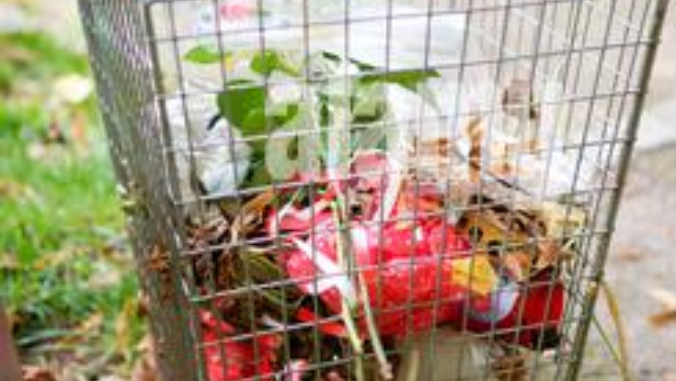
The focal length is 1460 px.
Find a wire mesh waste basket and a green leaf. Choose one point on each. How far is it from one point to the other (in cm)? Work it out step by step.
Wire mesh waste basket: pixel (362, 178), depth ≈ 126.6 cm
Green leaf: pixel (398, 78), depth ≈ 126.3 cm
Difference across the image ≈ 9.1 cm
Depth difference = 126.6 - 126.3 = 0.3 cm
Distance = √(difference across the image² + depth difference²) = √(9.1² + 0.3²) = 9.1 cm
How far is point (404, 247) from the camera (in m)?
1.278
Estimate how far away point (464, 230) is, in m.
1.324
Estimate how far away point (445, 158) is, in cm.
128.3
